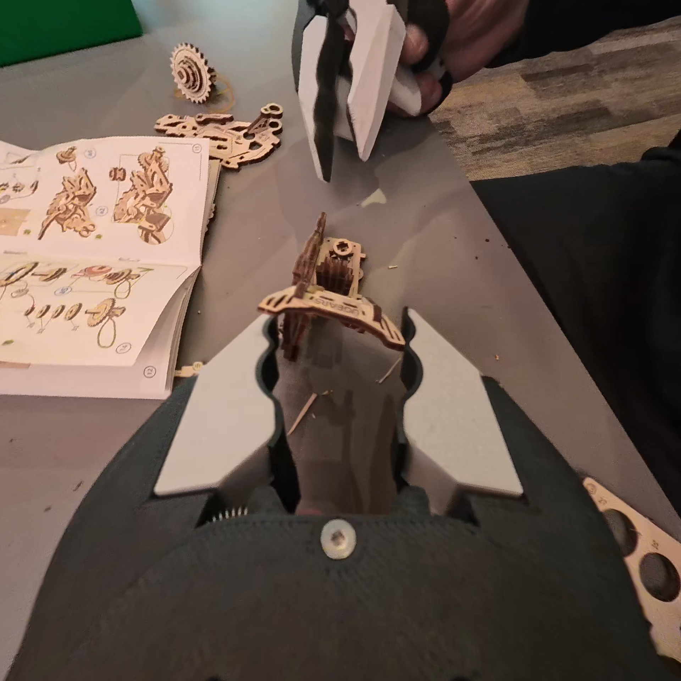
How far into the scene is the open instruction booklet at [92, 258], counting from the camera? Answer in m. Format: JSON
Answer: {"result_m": 0.184}
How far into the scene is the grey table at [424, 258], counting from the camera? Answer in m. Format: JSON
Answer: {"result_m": 0.202}
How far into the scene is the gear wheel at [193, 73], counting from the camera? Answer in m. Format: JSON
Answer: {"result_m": 0.220}
